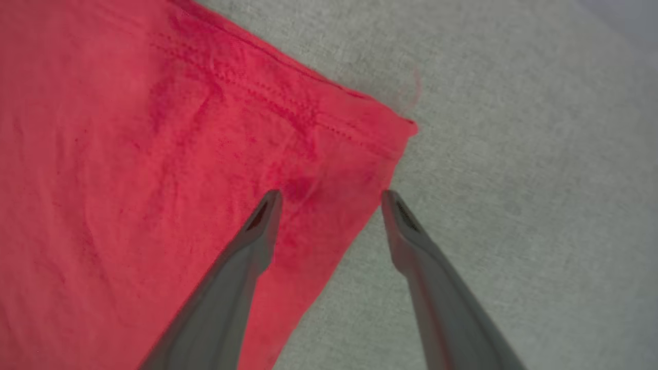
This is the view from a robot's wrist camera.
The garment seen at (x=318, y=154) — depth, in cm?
11.1 cm
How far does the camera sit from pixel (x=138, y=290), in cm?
11.8 cm
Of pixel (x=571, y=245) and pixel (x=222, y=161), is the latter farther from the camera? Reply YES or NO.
NO
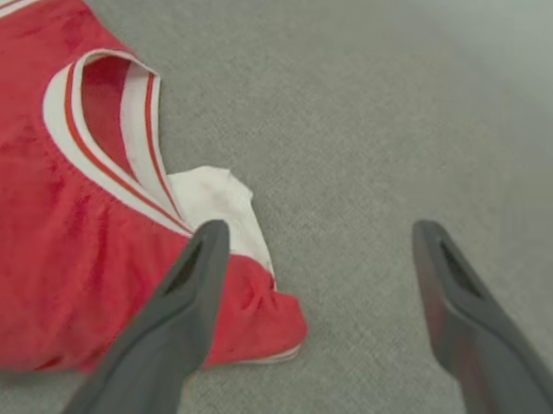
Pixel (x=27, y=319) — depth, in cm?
18.3 cm
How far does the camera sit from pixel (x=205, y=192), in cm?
26.5 cm
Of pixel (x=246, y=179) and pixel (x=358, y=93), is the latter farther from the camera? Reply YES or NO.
YES
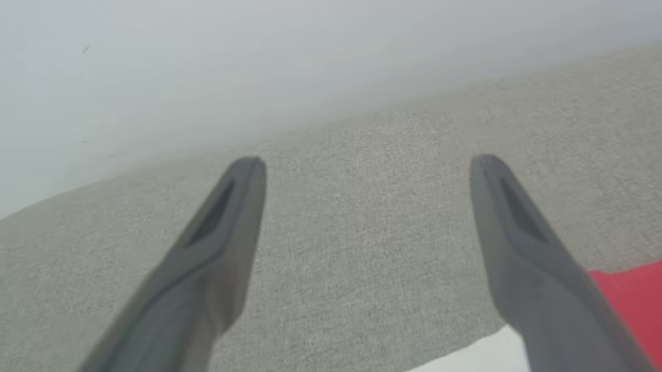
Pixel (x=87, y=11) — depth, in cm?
54.8 cm
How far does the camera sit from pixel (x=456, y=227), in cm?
30.2 cm
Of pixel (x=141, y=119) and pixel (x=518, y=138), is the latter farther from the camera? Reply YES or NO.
NO
